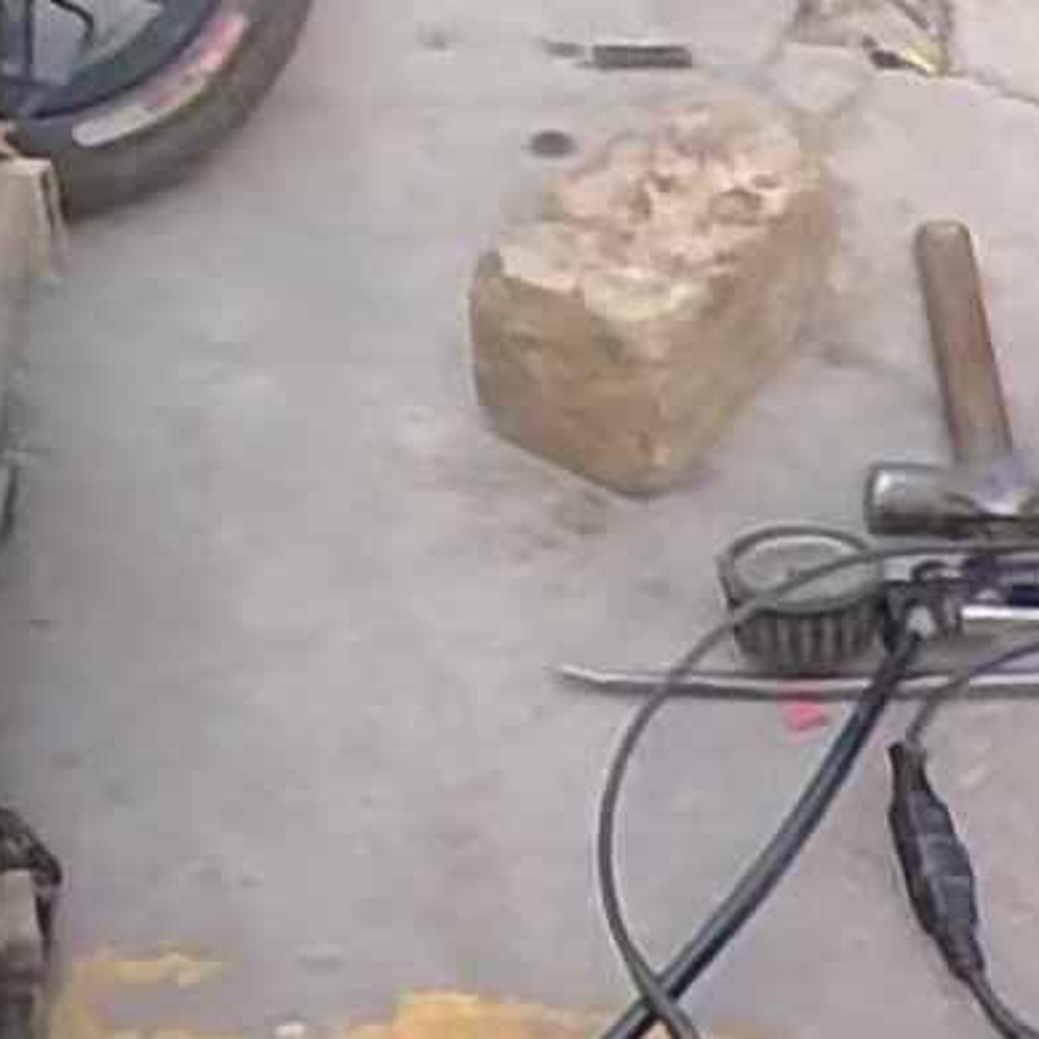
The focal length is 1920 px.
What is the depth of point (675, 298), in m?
0.91
